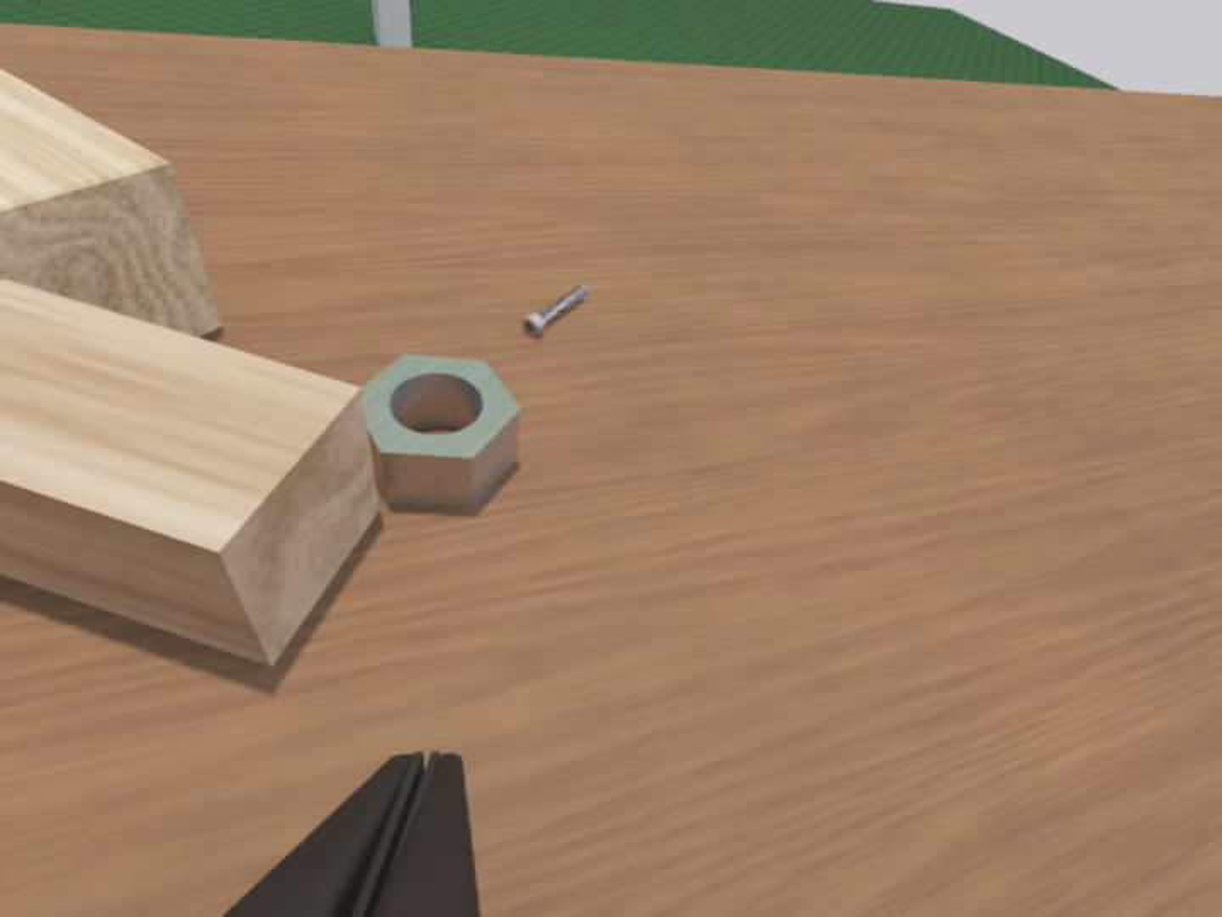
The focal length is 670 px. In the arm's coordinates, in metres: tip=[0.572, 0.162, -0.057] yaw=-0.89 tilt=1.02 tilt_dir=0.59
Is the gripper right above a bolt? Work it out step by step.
Bolt: pixel (554, 311)
Where the gripper would land, going straight down: (433, 800)
Offset right in the picture ≈ 0.015 m
Offset up in the picture ≈ 0.136 m
Picture right, in the arm's axes = (cos(yaw), sin(yaw)) = (cos(-0.89), sin(-0.89)) = (0.629, -0.777)
Picture up, in the arm's axes = (-sin(yaw), cos(yaw)) = (0.777, 0.629)
Move = offset right × picture right + offset up × picture up = 0.015 × (0.629, -0.777) + 0.136 × (0.777, 0.629) = (0.115, 0.074) m
Target = tip + move = (0.572, 0.162) + (0.115, 0.074) = (0.687, 0.236) m
Length of the move = √(0.115² + 0.074²) = 0.137 m
Lined up (within 0.02 m)? 0.137 ≥ 0.02, so no
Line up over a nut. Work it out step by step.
Nut: pixel (440, 403)
Where the gripper would land, going straight down: (433, 800)
Offset right in the picture ≈ -0.012 m
Offset up in the picture ≈ 0.087 m
Picture right, in the arm's axes = (cos(yaw), sin(yaw)) = (cos(-0.89), sin(-0.89)) = (0.629, -0.777)
Picture up, in the arm's axes = (-sin(yaw), cos(yaw)) = (0.777, 0.629)
Move = offset right × picture right + offset up × picture up = -0.012 × (0.629, -0.777) + 0.087 × (0.777, 0.629) = (0.060, 0.064) m
Target = tip + move = (0.572, 0.162) + (0.060, 0.064) = (0.632, 0.226) m
Length of the move = √(0.060² + 0.064²) = 0.088 m
Already lined up (within 0.02 m)? 0.088 ≥ 0.02, so no
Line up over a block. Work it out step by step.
Block: pixel (173, 474)
Where the gripper would land, going straight down: (433, 800)
Offset right in the picture ≈ -0.044 m
Offset up in the picture ≈ 0.035 m
Picture right, in the arm's axes = (cos(yaw), sin(yaw)) = (cos(-0.89), sin(-0.89)) = (0.629, -0.777)
Picture up, in the arm's axes = (-sin(yaw), cos(yaw)) = (0.777, 0.629)
Move = offset right × picture right + offset up × picture up = -0.044 × (0.629, -0.777) + 0.035 × (0.777, 0.629) = (0.000, 0.056) m
Target = tip + move = (0.572, 0.162) + (0.000, 0.056) = (0.572, 0.218) m
Length of the move = √(0.000² + 0.056²) = 0.056 m
Already lined up (within 0.02 m)? 0.056 ≥ 0.02, so no
